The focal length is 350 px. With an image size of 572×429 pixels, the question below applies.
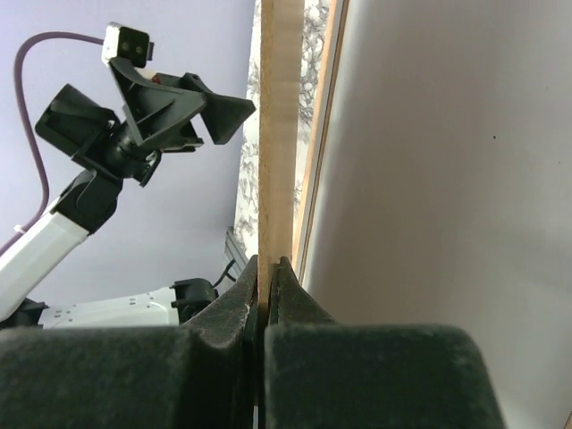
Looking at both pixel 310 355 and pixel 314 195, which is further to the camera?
pixel 314 195

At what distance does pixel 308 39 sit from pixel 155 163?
0.26 metres

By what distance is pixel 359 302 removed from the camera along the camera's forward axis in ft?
1.14

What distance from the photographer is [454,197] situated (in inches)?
9.53

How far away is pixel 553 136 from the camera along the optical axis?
0.595 ft

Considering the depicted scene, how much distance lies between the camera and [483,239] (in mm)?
218

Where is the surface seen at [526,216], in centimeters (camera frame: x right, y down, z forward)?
(13.2, 0.0, 19.3)

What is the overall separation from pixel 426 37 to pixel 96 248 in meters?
0.79

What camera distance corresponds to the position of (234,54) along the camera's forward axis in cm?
75.6

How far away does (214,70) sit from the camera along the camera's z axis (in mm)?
753

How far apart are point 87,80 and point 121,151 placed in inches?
14.29

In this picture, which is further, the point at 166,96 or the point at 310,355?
the point at 166,96

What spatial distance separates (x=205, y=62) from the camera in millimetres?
742

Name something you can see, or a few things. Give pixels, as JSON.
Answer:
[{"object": "brown backing board", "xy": [279, 134]}]

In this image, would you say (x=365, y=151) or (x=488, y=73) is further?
(x=365, y=151)

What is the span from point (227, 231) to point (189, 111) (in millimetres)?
569

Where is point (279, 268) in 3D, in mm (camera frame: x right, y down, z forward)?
(-3, 18, 122)

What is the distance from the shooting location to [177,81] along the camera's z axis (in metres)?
0.44
